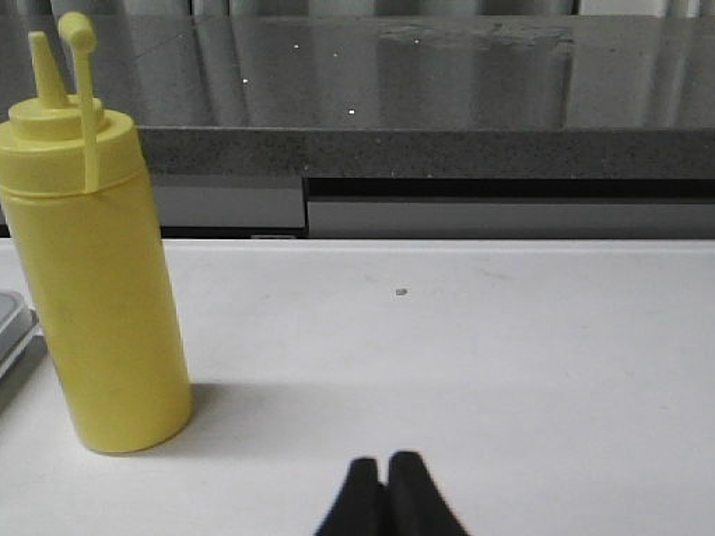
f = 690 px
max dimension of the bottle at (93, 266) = 7.9 inches.
